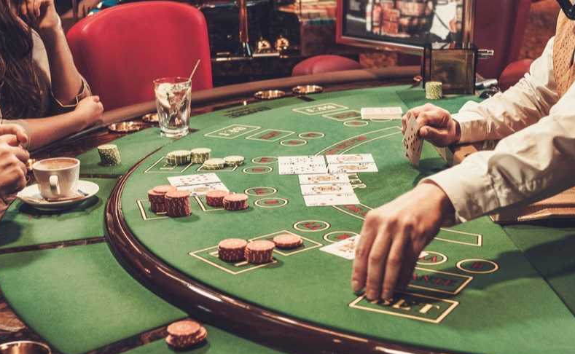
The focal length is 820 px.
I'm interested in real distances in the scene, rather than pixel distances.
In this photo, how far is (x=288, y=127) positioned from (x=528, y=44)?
12.3ft

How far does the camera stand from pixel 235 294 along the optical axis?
4.45 feet

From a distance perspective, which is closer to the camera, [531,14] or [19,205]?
[19,205]

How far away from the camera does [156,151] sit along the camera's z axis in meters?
2.24

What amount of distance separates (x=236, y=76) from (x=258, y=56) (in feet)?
0.55

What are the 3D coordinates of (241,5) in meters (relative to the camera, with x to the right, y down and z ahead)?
(-0.25, -0.95, 4.52)

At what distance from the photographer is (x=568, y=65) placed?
6.90 feet

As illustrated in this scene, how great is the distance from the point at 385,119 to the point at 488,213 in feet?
3.53

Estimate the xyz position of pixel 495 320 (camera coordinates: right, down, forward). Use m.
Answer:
(0.31, 0.22, 1.26)

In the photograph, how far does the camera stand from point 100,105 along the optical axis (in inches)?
105

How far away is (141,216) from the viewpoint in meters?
1.73

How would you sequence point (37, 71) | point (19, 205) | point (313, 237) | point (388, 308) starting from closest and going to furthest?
point (388, 308) < point (313, 237) < point (19, 205) < point (37, 71)

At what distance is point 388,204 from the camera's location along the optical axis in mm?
1308

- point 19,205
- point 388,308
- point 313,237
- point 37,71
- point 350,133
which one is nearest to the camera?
point 388,308

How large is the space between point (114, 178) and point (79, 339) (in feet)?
2.77

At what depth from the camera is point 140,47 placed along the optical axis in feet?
10.8

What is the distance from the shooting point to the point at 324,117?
8.36 feet

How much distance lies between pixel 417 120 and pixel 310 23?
296 centimetres

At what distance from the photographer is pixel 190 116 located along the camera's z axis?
2692mm

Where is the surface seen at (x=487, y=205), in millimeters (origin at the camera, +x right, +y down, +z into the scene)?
(346, 48, 1431)

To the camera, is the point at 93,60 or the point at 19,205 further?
the point at 93,60

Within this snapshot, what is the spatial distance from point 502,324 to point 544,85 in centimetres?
115

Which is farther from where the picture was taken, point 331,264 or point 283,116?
point 283,116
